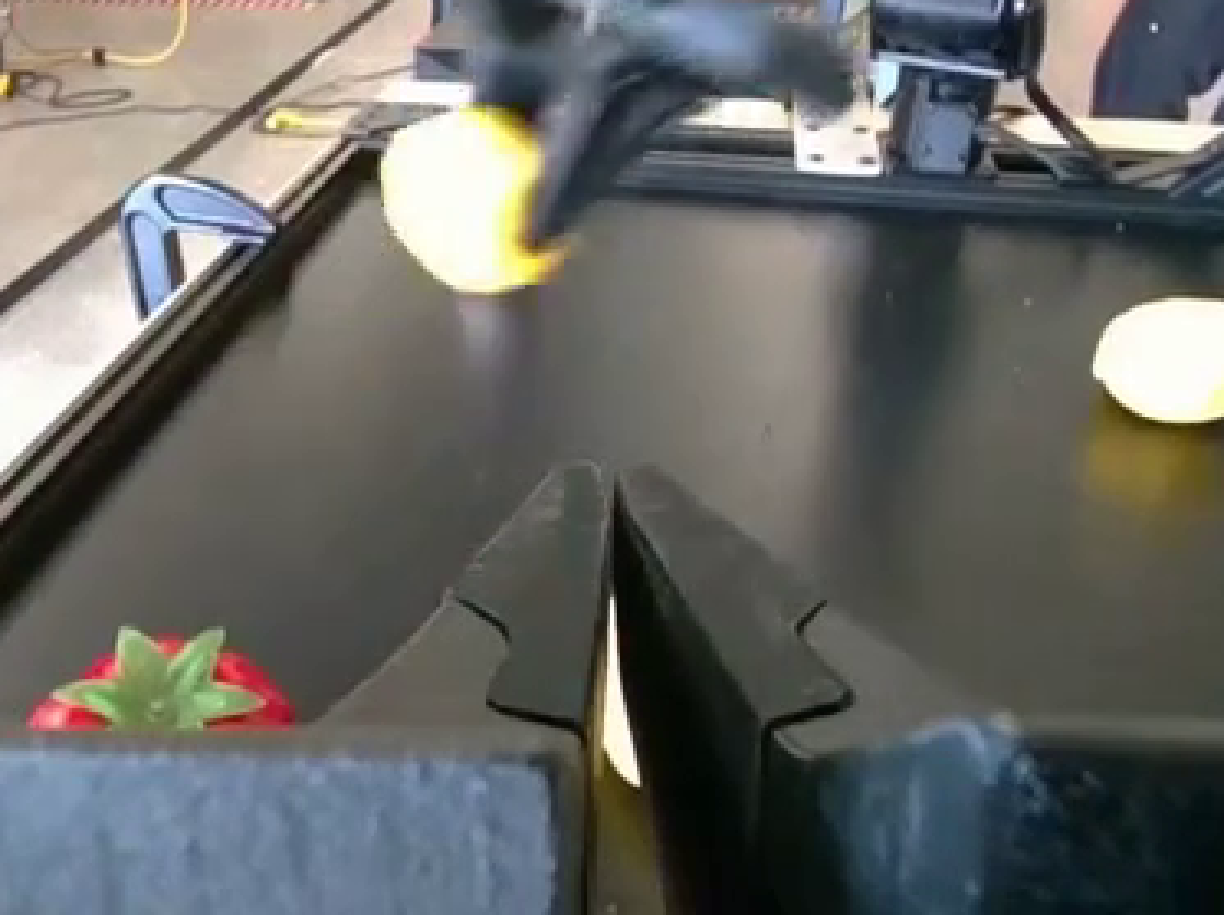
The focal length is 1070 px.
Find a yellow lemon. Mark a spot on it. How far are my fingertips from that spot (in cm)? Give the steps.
Where the fingertips would meet: at (617, 519), depth ≈ 11.0 cm
Yellow lemon: at (1186, 352), depth ≈ 42.1 cm
Forward = object depth - fingertip depth = 42.1 - 11.0 = 31.1 cm
Right of the fingertips ≈ 25.6 cm
Down from the fingertips ≈ -1.1 cm
Distance = √(forward² + right² + down²) = √(31.1² + 25.6² + (-1.1)²) = 40.3 cm
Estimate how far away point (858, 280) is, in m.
0.548
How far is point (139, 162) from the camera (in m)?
3.004
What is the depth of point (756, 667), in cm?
6.5
